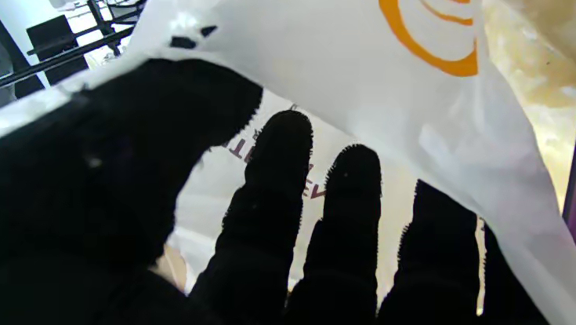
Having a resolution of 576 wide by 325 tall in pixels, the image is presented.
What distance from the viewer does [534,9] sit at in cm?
21.3

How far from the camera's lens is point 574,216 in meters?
0.162

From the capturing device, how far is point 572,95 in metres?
0.217

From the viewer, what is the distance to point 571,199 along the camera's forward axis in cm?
15.5

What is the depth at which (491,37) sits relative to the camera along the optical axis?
247mm

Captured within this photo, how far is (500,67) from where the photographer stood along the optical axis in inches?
9.94
